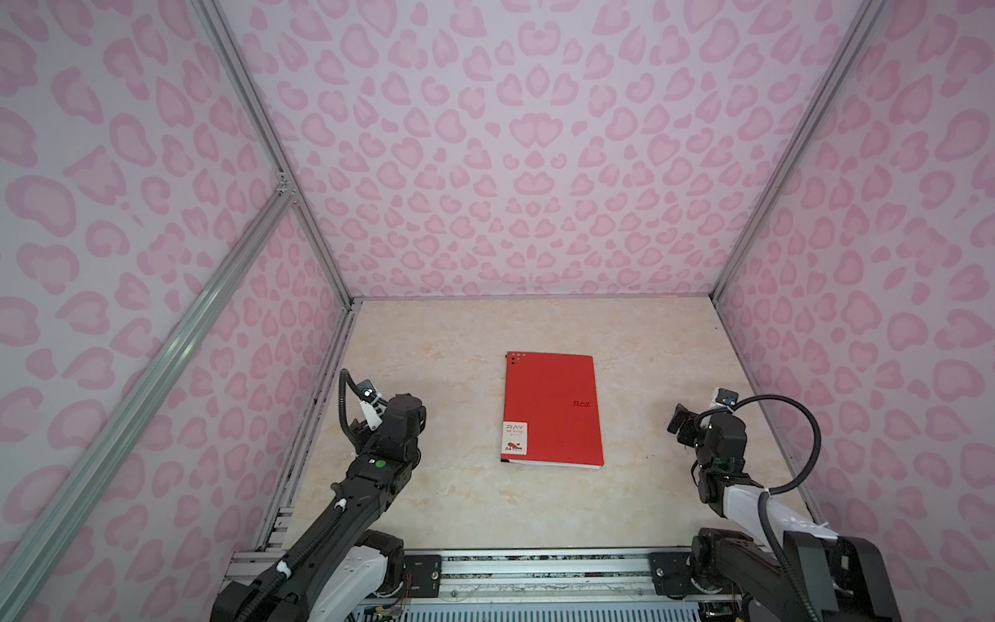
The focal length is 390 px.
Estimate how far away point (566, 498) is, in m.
0.846
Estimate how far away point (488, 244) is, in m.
1.119
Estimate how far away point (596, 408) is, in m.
0.978
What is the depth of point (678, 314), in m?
1.199
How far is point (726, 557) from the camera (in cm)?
61.7
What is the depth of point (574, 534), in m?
0.803
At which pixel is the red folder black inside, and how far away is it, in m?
(551, 414), 0.963 m
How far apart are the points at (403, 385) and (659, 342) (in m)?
0.733
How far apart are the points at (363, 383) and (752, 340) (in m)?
1.043
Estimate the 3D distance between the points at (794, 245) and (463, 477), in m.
0.966
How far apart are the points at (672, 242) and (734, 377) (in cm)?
40.8
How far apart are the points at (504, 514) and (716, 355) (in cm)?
72.6
